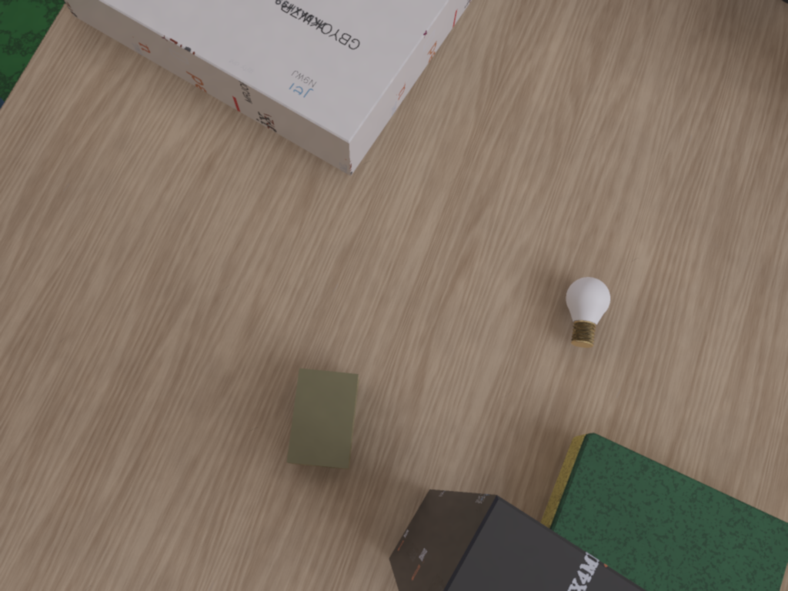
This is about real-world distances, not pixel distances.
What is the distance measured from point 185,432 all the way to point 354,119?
7.26 inches

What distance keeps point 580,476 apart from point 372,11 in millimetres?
268

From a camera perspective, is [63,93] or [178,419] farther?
[63,93]

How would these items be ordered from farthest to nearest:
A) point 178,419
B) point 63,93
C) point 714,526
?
1. point 63,93
2. point 178,419
3. point 714,526

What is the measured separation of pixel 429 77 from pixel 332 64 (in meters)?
0.07

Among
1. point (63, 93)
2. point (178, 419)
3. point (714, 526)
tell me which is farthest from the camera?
point (63, 93)

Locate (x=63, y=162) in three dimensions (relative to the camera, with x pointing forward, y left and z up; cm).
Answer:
(38.8, 18.8, 7.6)

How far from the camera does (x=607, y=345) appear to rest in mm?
372

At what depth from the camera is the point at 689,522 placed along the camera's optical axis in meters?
0.32

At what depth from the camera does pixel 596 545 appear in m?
0.32

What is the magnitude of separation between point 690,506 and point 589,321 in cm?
10.1

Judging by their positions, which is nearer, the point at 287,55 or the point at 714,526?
the point at 714,526

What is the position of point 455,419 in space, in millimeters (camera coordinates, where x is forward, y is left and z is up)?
(358, -32, -65)

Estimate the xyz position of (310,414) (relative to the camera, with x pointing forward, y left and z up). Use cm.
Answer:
(33.2, 4.1, -5.8)

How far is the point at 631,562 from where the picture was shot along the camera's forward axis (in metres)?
0.32

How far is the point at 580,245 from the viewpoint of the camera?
0.39 m

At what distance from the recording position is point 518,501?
349 millimetres

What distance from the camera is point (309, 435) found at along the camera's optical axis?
0.33 metres

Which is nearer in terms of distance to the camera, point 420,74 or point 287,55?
point 287,55

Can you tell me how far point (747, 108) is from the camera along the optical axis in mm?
415

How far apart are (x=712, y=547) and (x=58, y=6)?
1.40 meters

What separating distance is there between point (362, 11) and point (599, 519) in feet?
0.95

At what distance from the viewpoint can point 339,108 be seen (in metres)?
0.36
